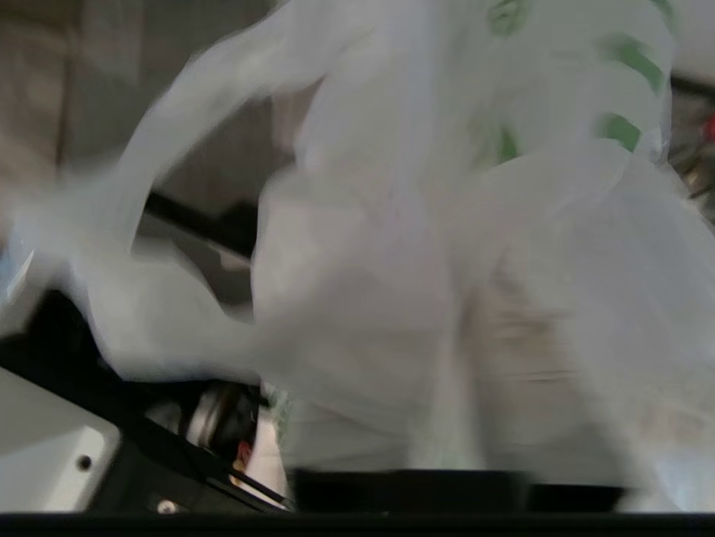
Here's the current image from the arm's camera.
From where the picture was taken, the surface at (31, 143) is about 87.4 cm away.
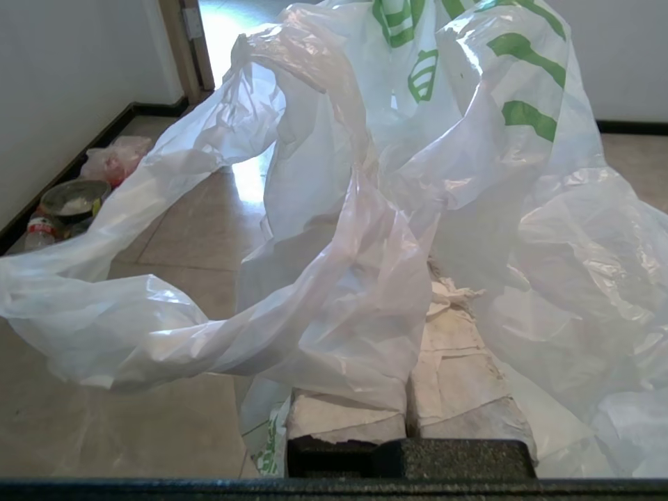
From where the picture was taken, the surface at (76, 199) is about 119.3 cm away.
